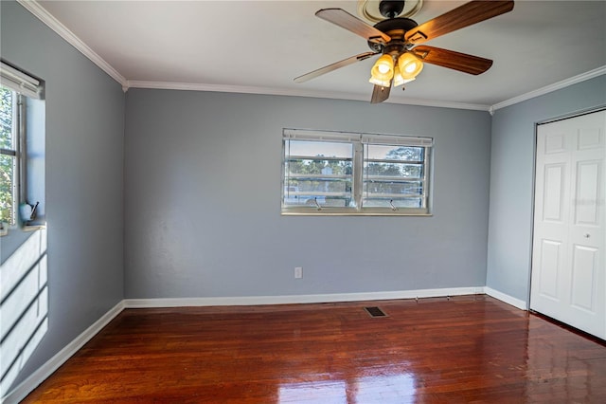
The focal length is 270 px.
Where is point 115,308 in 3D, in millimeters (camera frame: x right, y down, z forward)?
(-1838, 1041, 2656)

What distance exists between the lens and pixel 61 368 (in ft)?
6.17

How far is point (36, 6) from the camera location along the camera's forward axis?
1611 millimetres

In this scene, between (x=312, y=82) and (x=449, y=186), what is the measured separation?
2.05m

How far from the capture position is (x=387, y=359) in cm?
207

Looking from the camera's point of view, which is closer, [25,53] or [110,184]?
[25,53]

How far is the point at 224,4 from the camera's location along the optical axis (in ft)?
5.21

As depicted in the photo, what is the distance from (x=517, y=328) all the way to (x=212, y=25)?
11.9 feet

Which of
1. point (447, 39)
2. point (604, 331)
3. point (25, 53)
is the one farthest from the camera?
point (604, 331)

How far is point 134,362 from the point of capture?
197cm

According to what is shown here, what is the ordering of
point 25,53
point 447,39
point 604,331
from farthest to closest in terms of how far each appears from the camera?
point 604,331 → point 447,39 → point 25,53

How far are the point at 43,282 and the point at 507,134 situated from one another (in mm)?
4529

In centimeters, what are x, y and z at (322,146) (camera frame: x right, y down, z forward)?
(22, -63, 311)

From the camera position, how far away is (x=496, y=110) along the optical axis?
10.9ft

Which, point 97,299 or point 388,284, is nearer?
point 97,299

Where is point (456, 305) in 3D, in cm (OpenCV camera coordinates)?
(174, 117, 307)

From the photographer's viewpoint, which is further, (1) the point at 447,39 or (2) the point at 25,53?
(1) the point at 447,39

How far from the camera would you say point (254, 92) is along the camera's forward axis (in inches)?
114

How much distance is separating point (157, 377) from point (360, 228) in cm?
228

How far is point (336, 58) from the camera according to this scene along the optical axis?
2205 mm

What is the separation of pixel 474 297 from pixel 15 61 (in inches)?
180

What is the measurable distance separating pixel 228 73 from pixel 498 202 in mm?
3385

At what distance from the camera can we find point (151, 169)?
9.21 ft
